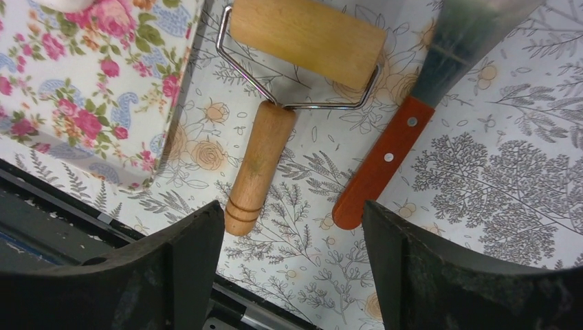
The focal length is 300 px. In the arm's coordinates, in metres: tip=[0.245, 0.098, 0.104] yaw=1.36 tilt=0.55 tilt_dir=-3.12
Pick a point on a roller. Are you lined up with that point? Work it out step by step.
Roller: pixel (260, 165)
Going straight down, the gripper lands at: (311, 149)
Offset right in the image: about -0.037 m
Offset up in the image: about -0.006 m
Image right, in the arm's axes = (cos(yaw), sin(yaw)) = (cos(1.36), sin(1.36)) = (0.209, 0.978)
Image up, in the arm's axes = (-sin(yaw), cos(yaw)) = (-0.978, 0.209)
Move = offset right * image right + offset up * image up = -0.037 * (0.209, 0.978) + (-0.006) * (-0.978, 0.209) = (-0.002, -0.037) m
Goal = tip + move = (0.245, 0.098) + (-0.002, -0.037) = (0.243, 0.061) m
Length of the move = sqrt((-0.002)^2 + (-0.037)^2) = 0.037 m
Lined up (within 0.02 m)? 0.037 >= 0.02, so no
